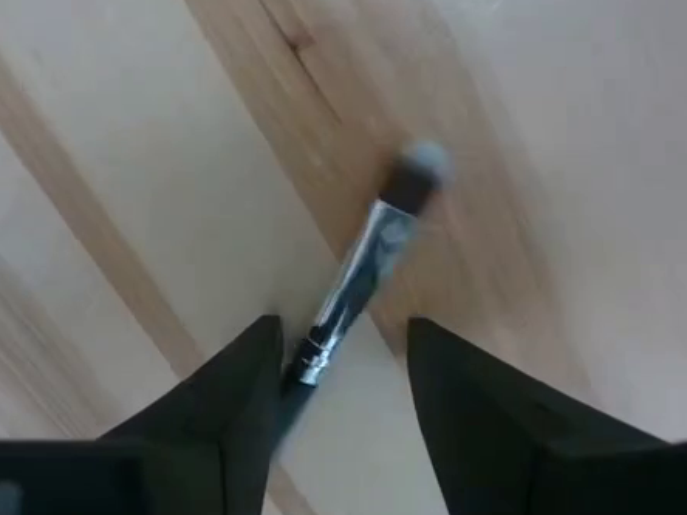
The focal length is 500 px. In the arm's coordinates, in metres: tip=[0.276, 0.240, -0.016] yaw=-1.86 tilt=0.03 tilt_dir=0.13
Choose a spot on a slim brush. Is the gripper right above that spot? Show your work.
Slim brush: at (364, 269)
Spot straight below the gripper: (344, 334)
Gap right in the image ≈ 0.002 m
Gap up in the image ≈ 0.016 m
Image right, in the arm's axes = (cos(yaw), sin(yaw)) = (cos(-1.86), sin(-1.86)) = (-0.285, -0.958)
Image up, in the arm's axes = (-sin(yaw), cos(yaw)) = (0.958, -0.285)
Move = gap right × image right + gap up × image up = 0.002 × (-0.285, -0.958) + 0.016 × (0.958, -0.285) = (0.015, -0.006) m
New position = tip + move = (0.276, 0.240) + (0.015, -0.006) = (0.291, 0.234) m
Distance to move = √(0.015² + (-0.006)²) = 0.016 m
Lined up (within 0.02 m)? 0.016 < 0.02, so yes
